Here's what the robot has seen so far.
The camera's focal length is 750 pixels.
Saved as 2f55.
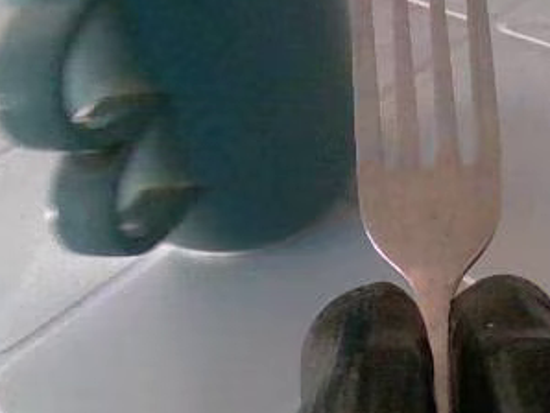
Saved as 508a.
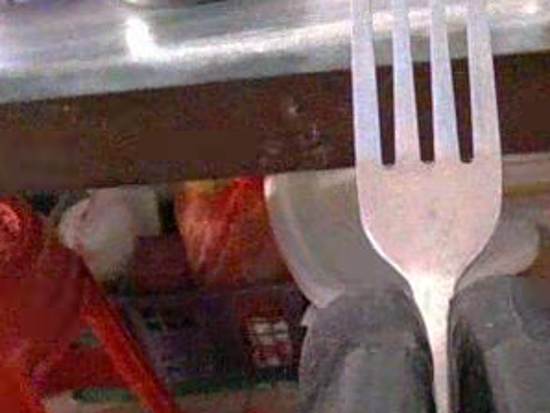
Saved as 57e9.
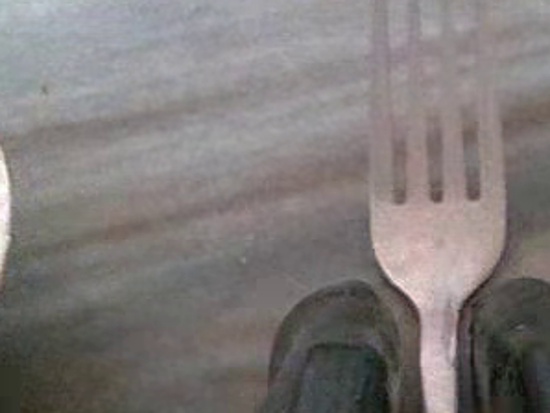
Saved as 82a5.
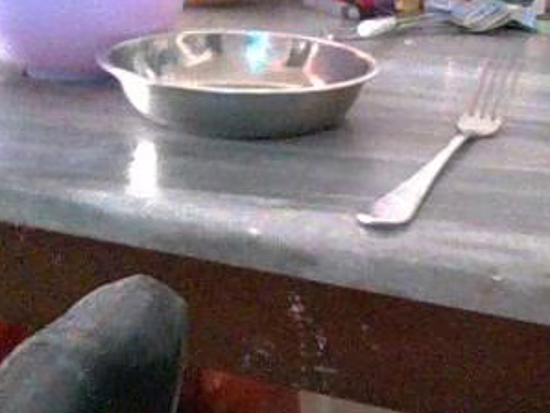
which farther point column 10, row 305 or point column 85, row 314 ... point column 10, row 305
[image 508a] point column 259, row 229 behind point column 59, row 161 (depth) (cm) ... 60
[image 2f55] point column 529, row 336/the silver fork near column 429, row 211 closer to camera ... point column 529, row 336
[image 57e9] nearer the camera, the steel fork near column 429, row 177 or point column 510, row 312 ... point column 510, row 312
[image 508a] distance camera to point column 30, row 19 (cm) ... 55
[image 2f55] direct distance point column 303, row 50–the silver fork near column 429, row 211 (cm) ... 7
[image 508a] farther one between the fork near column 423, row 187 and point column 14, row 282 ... point column 14, row 282
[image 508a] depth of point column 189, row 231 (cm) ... 112
